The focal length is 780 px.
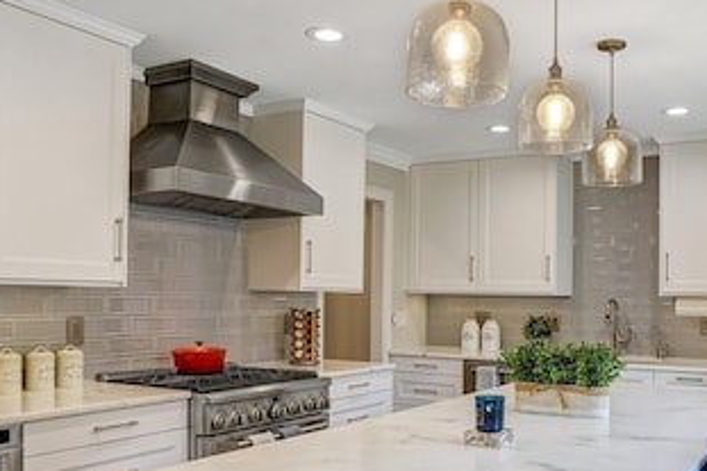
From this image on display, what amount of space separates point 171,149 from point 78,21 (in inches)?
24.8

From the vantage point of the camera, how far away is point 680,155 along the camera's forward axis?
4930 millimetres

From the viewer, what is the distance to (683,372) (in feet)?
15.0

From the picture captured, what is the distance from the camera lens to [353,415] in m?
4.38

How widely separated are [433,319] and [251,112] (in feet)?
8.07

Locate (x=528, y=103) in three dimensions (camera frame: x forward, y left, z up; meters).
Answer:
(2.55, -0.58, 0.43)

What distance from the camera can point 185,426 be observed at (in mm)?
3239

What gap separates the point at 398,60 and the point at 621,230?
8.55ft

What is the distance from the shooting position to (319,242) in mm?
4494

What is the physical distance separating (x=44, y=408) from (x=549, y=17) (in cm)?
234

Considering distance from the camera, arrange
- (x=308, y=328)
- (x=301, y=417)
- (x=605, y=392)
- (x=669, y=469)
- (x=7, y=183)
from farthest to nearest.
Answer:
(x=308, y=328) → (x=301, y=417) → (x=7, y=183) → (x=605, y=392) → (x=669, y=469)

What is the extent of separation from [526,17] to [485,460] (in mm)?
1840

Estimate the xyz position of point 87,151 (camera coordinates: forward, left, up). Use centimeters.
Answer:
(328, 105, 33)

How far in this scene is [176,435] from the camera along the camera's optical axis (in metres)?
3.20

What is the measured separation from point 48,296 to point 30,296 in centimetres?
9

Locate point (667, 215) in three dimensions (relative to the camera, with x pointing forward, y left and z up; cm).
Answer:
(495, -206, 13)

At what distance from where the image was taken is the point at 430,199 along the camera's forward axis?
5922 mm

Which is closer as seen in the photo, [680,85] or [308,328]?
[680,85]

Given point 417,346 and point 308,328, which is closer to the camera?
point 308,328

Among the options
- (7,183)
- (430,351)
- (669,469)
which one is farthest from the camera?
(430,351)

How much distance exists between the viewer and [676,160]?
4.94 metres

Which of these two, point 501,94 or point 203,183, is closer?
point 501,94

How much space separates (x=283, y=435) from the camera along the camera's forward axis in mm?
3608
